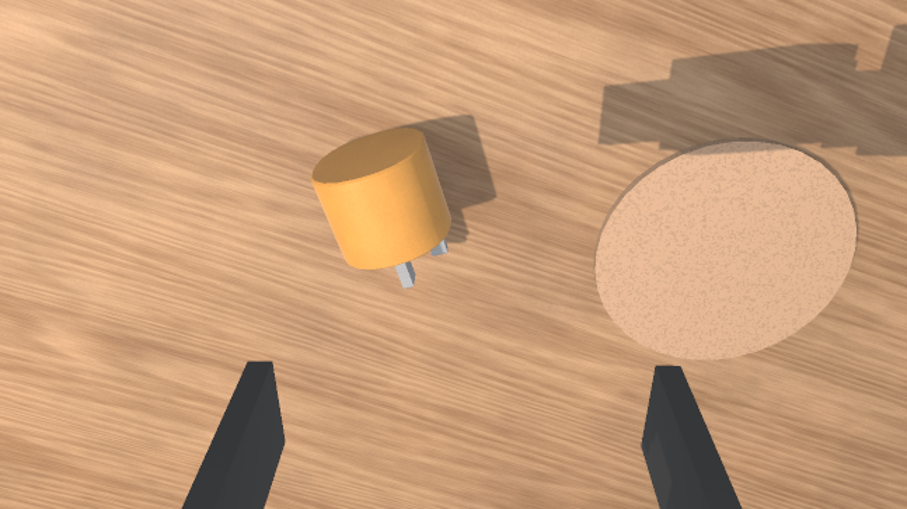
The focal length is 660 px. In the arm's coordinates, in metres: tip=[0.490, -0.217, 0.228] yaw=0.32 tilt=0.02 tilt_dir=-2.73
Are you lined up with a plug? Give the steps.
Plug: at (384, 201)
Going straight down, the gripper lands at: (471, 138)
Error right in the picture ≈ -0.028 m
Error up in the picture ≈ -0.006 m
Picture right, in the arm's axes = (cos(yaw), sin(yaw)) = (cos(0.32), sin(0.32)) = (0.949, 0.315)
Picture up, in the arm's axes = (-sin(yaw), cos(yaw)) = (-0.315, 0.949)
Move = error right · picture right + error up · picture up = -0.028 · (0.949, 0.315) + (-0.006) · (-0.315, 0.949) = (-0.025, -0.015) m
Goal = tip + move = (0.490, -0.217) + (-0.025, -0.015) = (0.465, -0.232) m
Length of the move = √((-0.025)² + (-0.015)²) = 0.029 m
Lined up (within 0.02 m)? 0.029 ≥ 0.02, so no
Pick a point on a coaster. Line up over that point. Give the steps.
Coaster: at (724, 248)
Going straight down, the gripper lands at: (471, 138)
Error right in the picture ≈ 0.101 m
Error up in the picture ≈ -0.044 m
Picture right, in the arm's axes = (cos(yaw), sin(yaw)) = (cos(0.32), sin(0.32)) = (0.949, 0.315)
Picture up, in the arm's axes = (-sin(yaw), cos(yaw)) = (-0.315, 0.949)
Move = error right · picture right + error up · picture up = 0.101 · (0.949, 0.315) + (-0.044) · (-0.315, 0.949) = (0.110, -0.010) m
Goal = tip + move = (0.490, -0.217) + (0.110, -0.010) = (0.600, -0.227) m
Length of the move = √(0.110² + (-0.010)²) = 0.110 m
Already lined up (within 0.02 m)? 0.110 ≥ 0.02, so no
